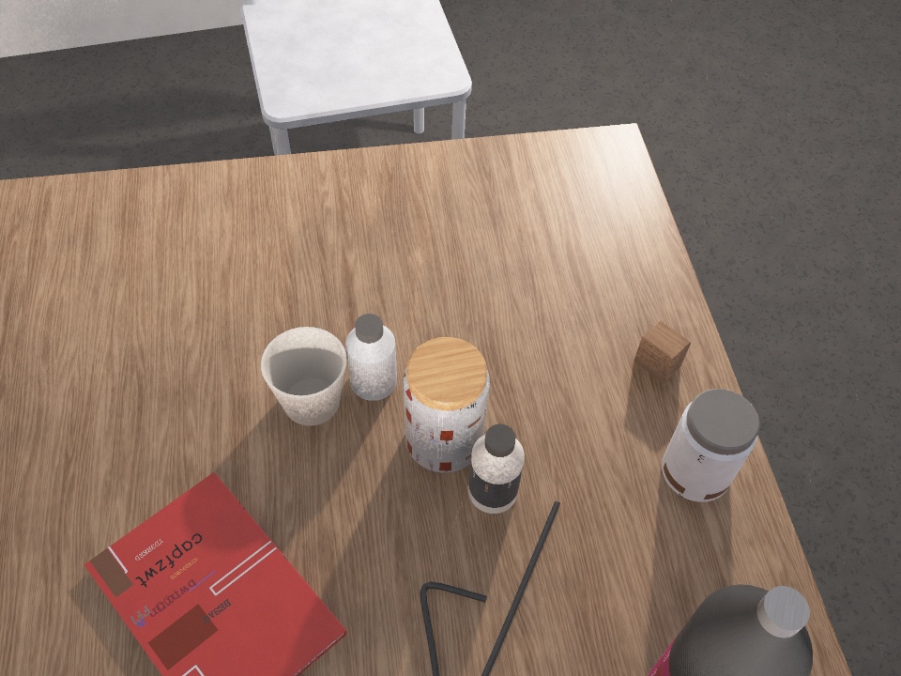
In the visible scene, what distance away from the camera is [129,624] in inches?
34.93

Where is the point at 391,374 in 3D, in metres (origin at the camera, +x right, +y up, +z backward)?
(-0.066, -0.041, -1.027)

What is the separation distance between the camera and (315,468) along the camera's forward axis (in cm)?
100.1

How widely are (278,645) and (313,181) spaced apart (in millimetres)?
627

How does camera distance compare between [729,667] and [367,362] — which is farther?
[367,362]

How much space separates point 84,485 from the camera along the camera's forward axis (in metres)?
0.98

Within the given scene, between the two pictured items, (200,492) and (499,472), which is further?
(200,492)

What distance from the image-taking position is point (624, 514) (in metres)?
0.98

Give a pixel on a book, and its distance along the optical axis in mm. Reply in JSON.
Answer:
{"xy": [213, 591], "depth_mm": 907}

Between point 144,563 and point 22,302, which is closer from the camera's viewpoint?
point 144,563

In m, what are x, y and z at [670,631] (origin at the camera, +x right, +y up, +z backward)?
(0.218, -0.291, -0.908)

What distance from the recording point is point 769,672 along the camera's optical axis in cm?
63.2

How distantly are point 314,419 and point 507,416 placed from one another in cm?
21.7

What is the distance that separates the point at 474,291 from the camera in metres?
1.15

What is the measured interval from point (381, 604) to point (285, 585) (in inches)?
3.83

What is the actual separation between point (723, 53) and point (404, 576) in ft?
7.35

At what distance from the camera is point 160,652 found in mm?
873

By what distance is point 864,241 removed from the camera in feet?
7.53
